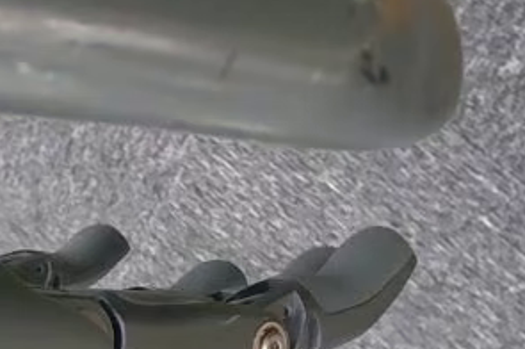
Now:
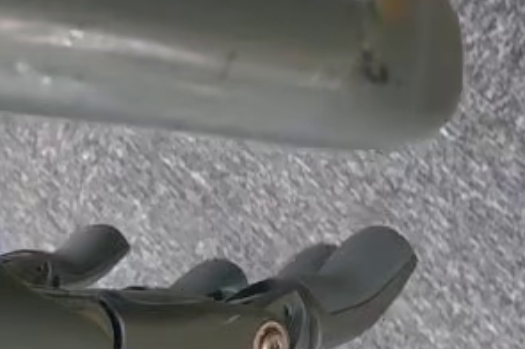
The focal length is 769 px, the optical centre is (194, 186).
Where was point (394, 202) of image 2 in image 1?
[438, 296]
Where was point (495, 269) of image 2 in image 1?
out of view
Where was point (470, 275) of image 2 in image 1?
out of view
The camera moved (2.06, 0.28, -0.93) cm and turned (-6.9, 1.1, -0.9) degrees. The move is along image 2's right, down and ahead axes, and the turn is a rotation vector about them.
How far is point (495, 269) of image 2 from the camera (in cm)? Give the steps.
Match in image 1: out of view, so can't triangulate
Estimated depth ≈ 66.3 cm
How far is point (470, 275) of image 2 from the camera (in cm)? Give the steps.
Match in image 1: out of view, so can't triangulate
Estimated depth ≈ 68.0 cm
